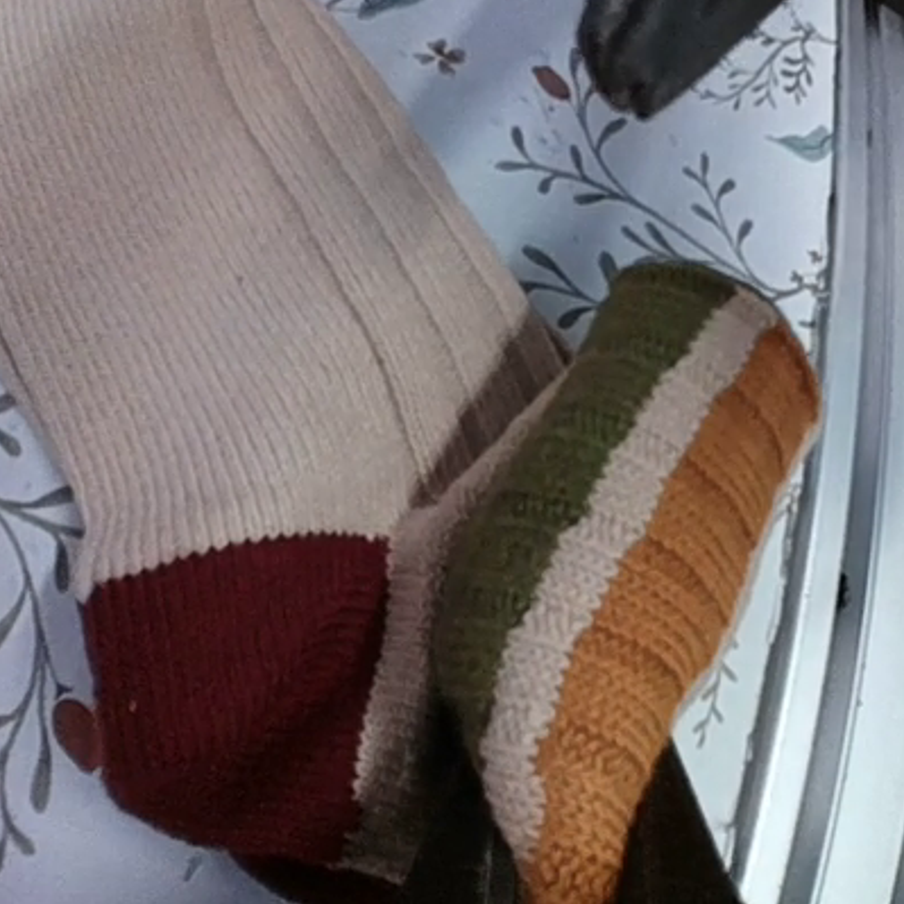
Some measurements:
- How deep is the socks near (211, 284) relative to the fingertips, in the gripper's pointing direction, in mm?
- The gripper's remaining advance to be level with the socks near (211, 284) is 37 millimetres.
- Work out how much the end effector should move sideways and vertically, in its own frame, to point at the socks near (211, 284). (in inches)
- The alignment correction needed for the socks near (211, 284) in gripper coordinates is 2.1 inches to the left and 2.1 inches up.
